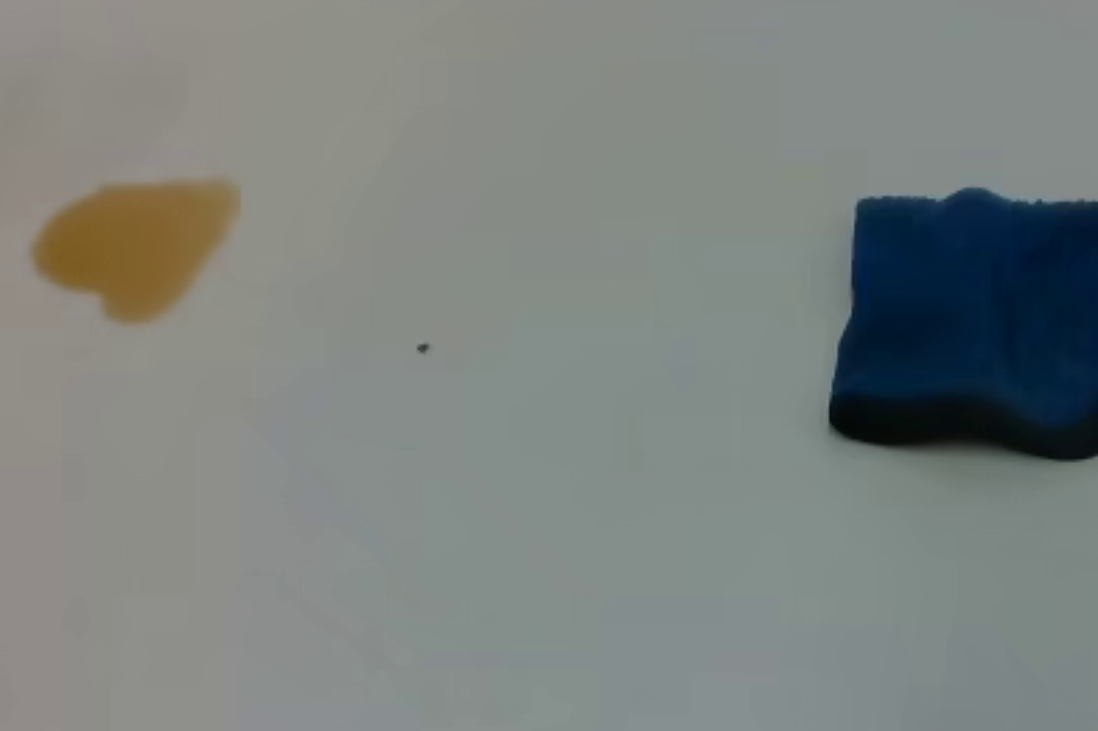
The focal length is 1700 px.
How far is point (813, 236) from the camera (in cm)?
62.6
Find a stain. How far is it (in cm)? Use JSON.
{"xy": [135, 242], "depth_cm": 62.1}
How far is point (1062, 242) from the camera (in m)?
0.607
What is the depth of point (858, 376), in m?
0.576
